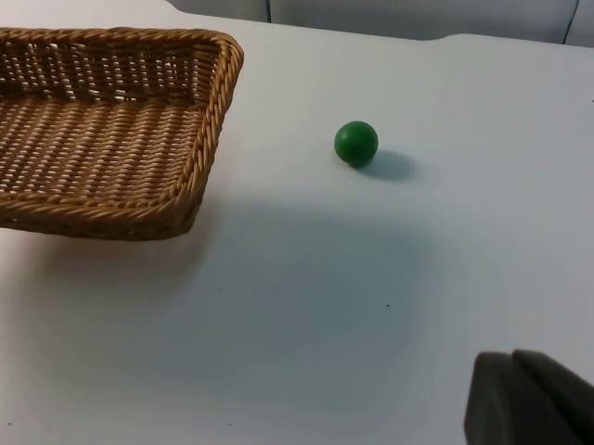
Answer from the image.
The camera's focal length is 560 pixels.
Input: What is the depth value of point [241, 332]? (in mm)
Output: about 448 mm
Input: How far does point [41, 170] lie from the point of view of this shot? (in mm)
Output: about 469 mm
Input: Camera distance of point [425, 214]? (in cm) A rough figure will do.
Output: about 52 cm
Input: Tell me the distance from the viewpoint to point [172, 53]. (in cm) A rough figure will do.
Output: about 48 cm
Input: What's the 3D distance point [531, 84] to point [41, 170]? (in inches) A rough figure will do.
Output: about 21 in
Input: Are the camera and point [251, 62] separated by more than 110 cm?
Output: no
